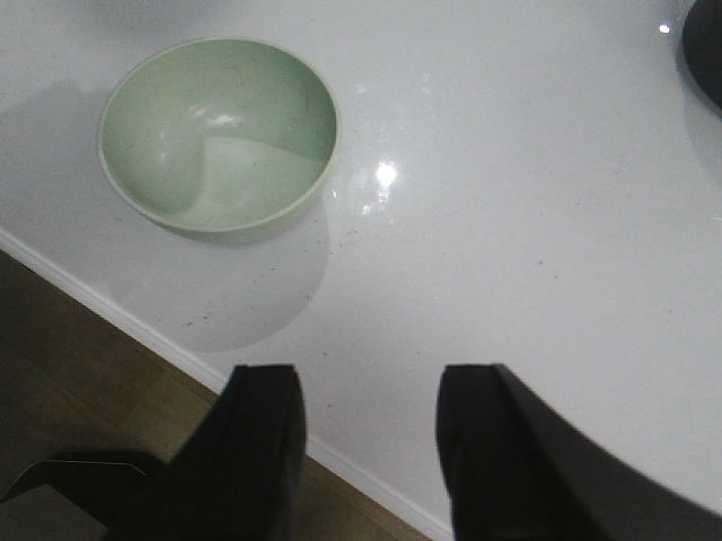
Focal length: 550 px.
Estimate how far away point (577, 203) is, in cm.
36.8
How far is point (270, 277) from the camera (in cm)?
33.6
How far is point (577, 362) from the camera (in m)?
0.324
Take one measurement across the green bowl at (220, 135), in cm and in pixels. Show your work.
Physical size ≈ 12.7 cm
Opposite edges: (105, 109), (330, 160)
Apparent size = √((330 - 105)² + (160 - 109)²) = 231 px
